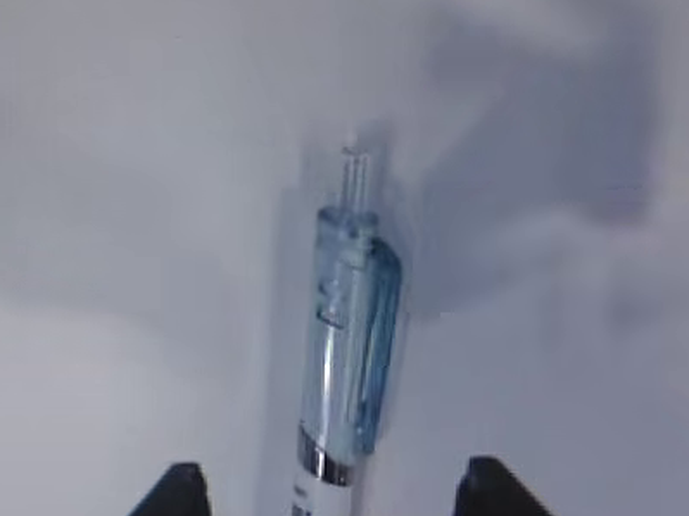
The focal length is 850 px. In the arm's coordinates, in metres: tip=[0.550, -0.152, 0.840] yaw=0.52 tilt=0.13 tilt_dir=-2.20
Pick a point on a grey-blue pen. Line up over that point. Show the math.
Grey-blue pen: pixel (358, 270)
Going straight down, the gripper lands at: (344, 349)
Gap right in the picture ≈ 0.003 m
Gap up in the picture ≈ 0.015 m
Picture right, in the arm's axes = (cos(yaw), sin(yaw)) = (cos(0.52), sin(0.52)) = (0.868, 0.497)
Picture up, in the arm's axes = (-sin(yaw), cos(yaw)) = (-0.497, 0.868)
Move = gap right × picture right + gap up × picture up = 0.003 × (0.868, 0.497) + 0.015 × (-0.497, 0.868) = (-0.005, 0.015) m
Goal = tip + move = (0.550, -0.152) + (-0.005, 0.015) = (0.545, -0.137) m
Length of the move = √((-0.005)² + 0.015²) = 0.016 m
Lined up to begin with (within 0.02 m)? 0.016 < 0.02, so yes
